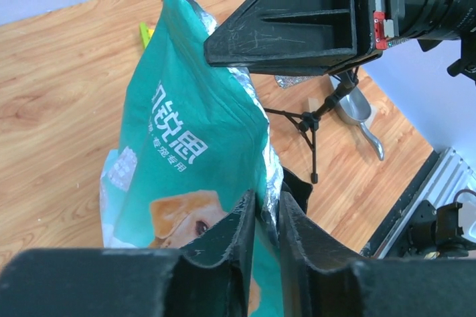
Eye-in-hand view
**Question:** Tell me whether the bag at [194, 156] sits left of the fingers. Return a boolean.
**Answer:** true

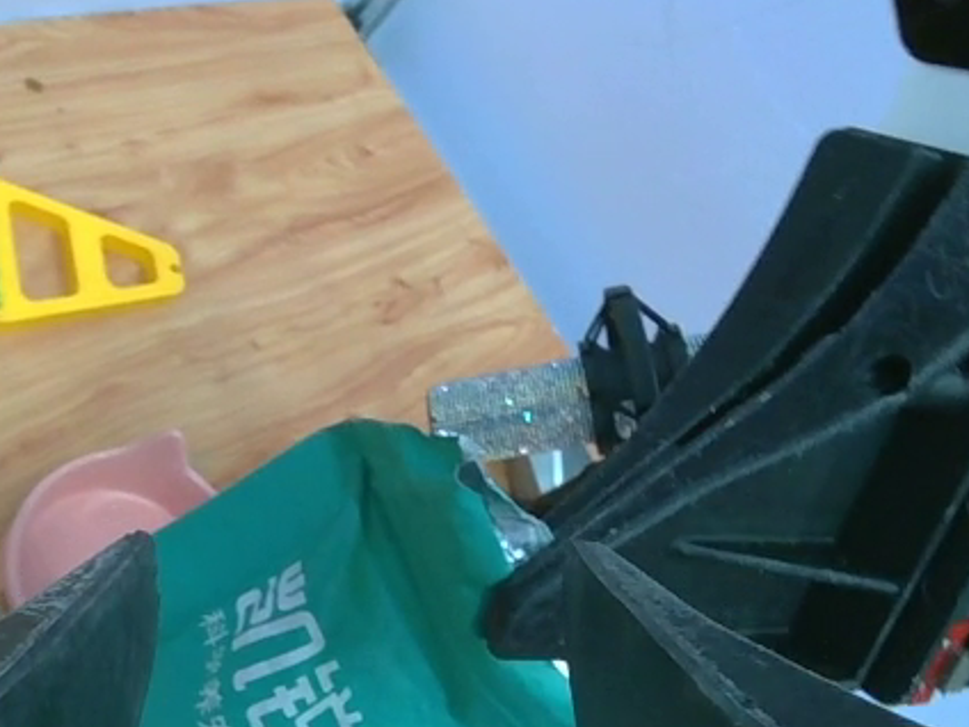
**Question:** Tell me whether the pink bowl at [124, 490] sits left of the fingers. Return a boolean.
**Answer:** true

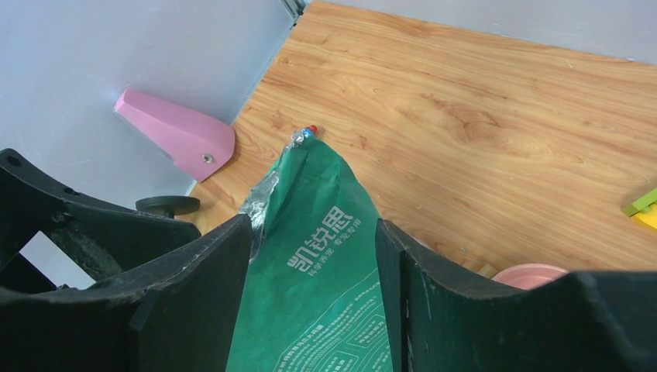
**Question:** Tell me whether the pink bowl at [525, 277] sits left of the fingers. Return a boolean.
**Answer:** false

